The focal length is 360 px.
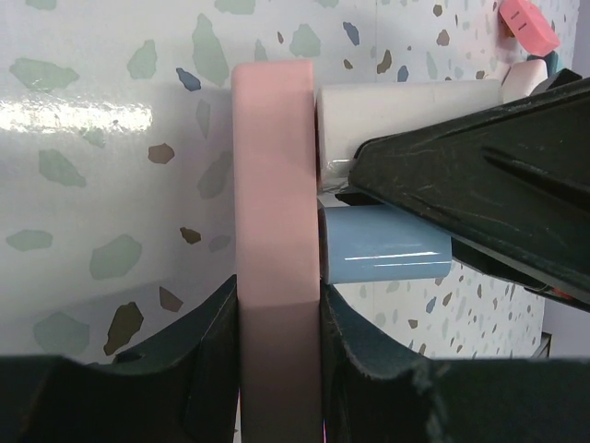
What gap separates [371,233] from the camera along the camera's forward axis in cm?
11.6

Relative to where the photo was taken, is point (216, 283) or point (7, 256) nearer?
point (7, 256)

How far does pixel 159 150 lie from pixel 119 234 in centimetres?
3.5

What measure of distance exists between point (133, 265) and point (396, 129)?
0.107 meters

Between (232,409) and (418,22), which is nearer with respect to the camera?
(232,409)

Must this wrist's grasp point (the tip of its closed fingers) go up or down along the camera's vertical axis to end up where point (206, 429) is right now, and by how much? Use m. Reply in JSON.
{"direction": "down", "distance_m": 0.023}

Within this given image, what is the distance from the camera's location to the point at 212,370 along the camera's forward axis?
89mm

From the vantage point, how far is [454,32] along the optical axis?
28.3 cm

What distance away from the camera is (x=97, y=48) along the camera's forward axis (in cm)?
12.0

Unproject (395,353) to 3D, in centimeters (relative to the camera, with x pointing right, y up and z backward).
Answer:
(2.0, -2.7, -7.6)

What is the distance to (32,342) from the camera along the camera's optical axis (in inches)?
4.64

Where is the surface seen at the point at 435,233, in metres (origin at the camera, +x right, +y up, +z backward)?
(0.044, -0.003, -0.117)

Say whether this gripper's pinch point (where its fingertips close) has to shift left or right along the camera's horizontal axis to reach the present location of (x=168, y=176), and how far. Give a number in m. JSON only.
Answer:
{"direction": "left", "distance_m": 0.044}

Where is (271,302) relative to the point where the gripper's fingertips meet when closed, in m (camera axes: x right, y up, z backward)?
(-0.001, 0.000, 0.035)

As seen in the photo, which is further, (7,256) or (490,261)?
(490,261)

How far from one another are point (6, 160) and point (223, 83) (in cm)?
8.3

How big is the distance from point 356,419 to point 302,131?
0.082 metres

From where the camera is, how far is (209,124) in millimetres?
151

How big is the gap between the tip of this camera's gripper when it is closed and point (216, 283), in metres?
0.034

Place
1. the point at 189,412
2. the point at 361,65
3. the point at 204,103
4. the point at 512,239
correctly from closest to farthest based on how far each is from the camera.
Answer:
the point at 189,412 < the point at 512,239 < the point at 204,103 < the point at 361,65

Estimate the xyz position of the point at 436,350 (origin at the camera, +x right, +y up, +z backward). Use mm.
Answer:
(128, -119, -338)

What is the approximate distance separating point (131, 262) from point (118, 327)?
0.082 ft

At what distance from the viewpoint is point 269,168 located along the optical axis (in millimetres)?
113

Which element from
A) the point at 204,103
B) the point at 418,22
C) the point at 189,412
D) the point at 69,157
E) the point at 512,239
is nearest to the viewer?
the point at 189,412

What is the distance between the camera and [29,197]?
0.369 feet

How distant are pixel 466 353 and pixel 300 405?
1.136 feet

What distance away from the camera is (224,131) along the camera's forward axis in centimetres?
15.6
